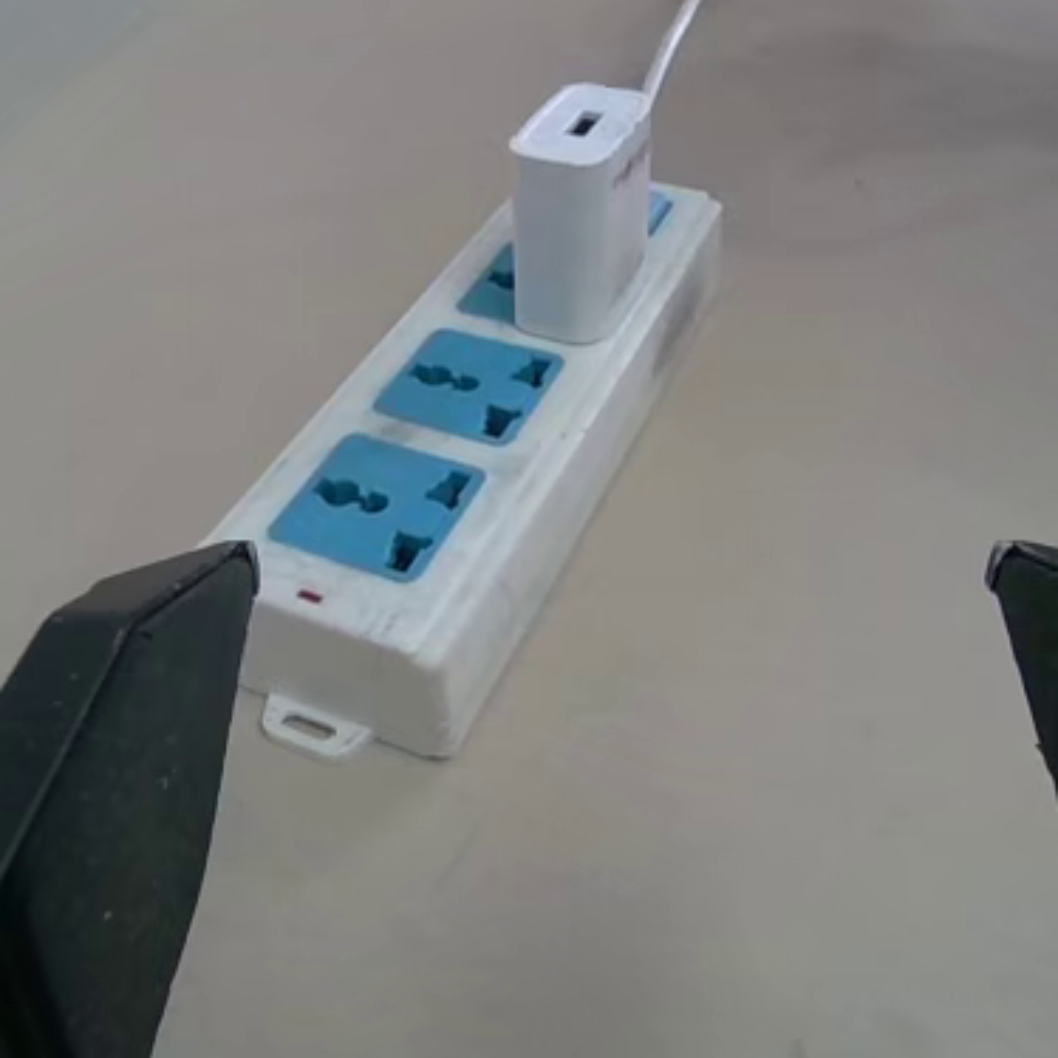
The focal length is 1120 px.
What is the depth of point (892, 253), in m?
0.333
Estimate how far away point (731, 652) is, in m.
0.231
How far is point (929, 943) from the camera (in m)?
0.186
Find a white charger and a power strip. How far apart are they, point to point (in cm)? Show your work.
White charger: at (581, 148), depth ≈ 22.9 cm
Power strip: at (417, 521), depth ≈ 21.3 cm
Difference across the image ≈ 8.3 cm
Depth difference = 22.9 - 21.3 = 1.6 cm
Distance = √(difference across the image² + depth difference²) = √(8.3² + 1.6²) = 8.5 cm
